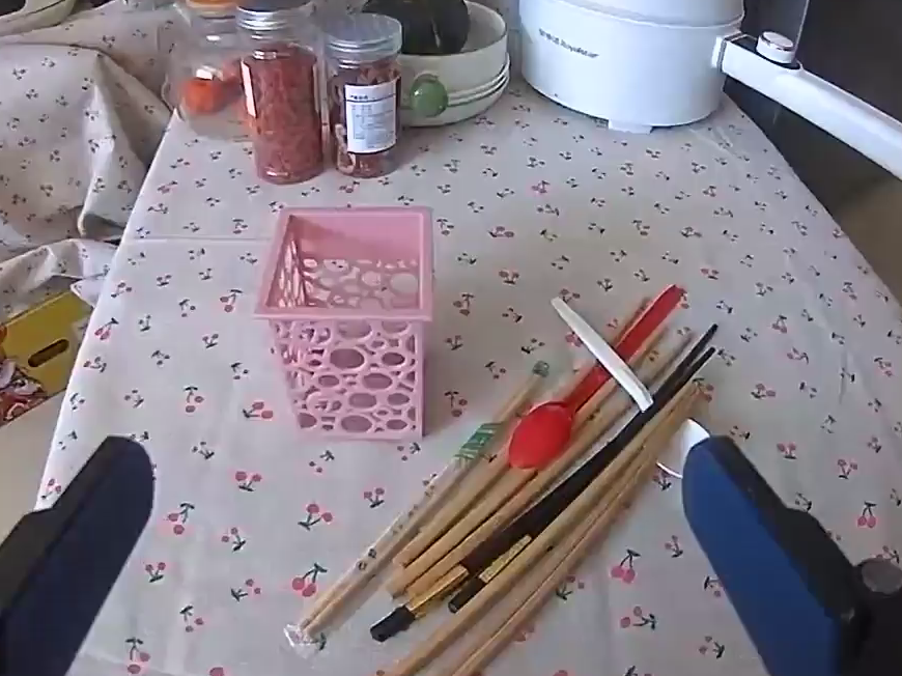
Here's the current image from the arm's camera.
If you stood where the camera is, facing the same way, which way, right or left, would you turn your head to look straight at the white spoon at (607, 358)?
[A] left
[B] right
[B]
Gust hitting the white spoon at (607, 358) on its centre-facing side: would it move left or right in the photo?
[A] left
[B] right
[B]
